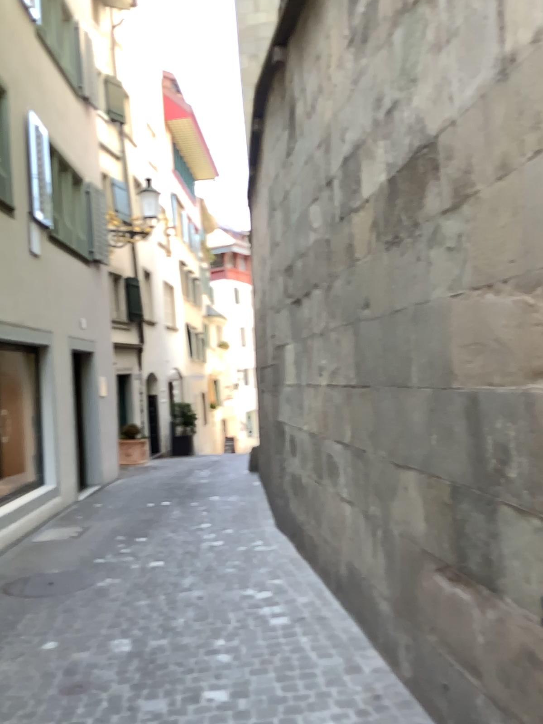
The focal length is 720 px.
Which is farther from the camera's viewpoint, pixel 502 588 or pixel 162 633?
pixel 162 633

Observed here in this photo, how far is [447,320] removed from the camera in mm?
2737

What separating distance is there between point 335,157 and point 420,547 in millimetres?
2326

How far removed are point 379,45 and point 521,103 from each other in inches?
57.7

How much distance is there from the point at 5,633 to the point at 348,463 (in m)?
2.39

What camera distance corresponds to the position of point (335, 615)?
4284mm

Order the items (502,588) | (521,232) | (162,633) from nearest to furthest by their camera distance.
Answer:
(521,232)
(502,588)
(162,633)

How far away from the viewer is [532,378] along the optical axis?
2163mm

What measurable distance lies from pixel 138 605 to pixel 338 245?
2684 millimetres

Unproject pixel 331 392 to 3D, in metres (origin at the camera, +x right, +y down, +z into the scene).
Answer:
(0.38, 0.19, 4.53)

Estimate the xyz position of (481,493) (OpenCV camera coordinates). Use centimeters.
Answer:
(72, 45, 251)

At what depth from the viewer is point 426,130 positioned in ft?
9.33

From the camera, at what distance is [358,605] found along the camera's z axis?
4.10 meters

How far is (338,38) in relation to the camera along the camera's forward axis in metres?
4.14

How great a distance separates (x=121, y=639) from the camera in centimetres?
421

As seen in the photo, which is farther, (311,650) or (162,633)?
(162,633)

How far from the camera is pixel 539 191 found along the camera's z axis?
2.04 m

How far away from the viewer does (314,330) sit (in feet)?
16.1

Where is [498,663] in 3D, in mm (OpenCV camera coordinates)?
(746, 991, 2421)

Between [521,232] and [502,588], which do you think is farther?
[502,588]

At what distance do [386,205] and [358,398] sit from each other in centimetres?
110

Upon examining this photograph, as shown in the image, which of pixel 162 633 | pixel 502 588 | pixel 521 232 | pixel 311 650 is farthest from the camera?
pixel 162 633

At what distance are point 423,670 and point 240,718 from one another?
82 cm
